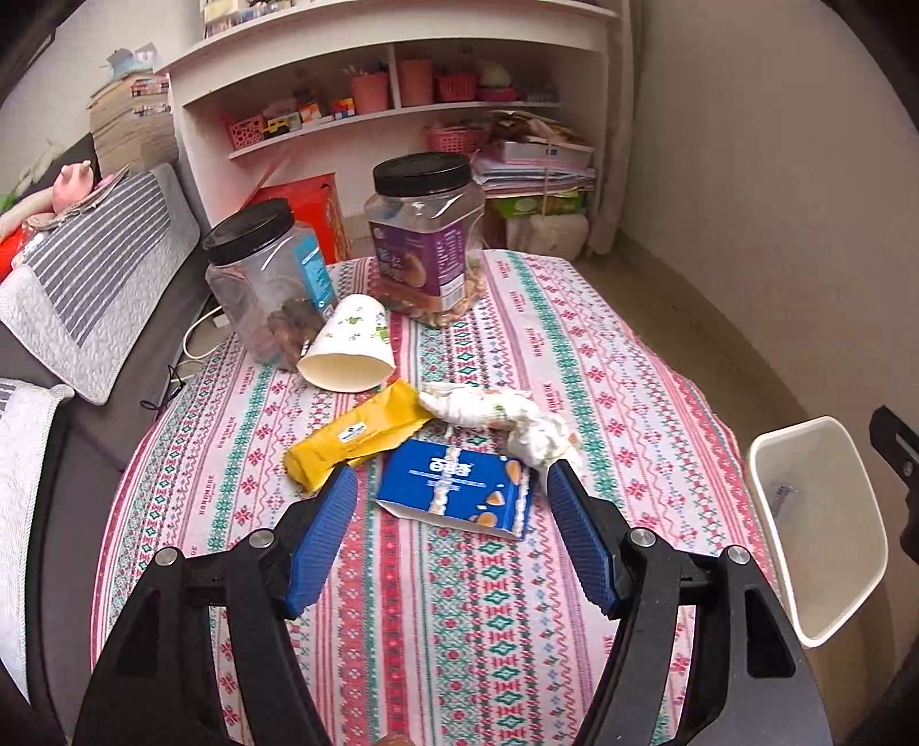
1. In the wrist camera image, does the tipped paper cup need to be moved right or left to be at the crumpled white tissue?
right
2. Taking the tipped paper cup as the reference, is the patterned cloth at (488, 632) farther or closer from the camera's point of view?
closer
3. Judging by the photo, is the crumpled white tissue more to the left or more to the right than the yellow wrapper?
right
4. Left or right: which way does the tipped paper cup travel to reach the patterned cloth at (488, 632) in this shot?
right
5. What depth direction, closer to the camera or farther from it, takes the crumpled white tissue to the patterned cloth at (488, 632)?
closer
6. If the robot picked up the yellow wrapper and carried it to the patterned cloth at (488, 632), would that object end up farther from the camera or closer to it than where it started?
closer
